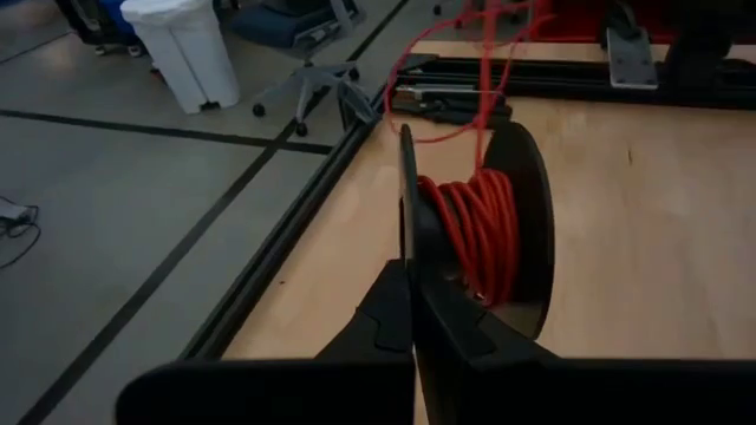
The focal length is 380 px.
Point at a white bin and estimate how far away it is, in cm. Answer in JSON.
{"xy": [174, 24], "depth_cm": 193.3}
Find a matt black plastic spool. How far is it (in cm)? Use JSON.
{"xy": [513, 154], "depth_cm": 13.0}
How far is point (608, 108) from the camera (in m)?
0.476
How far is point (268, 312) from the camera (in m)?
0.328
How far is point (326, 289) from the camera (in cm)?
33.7
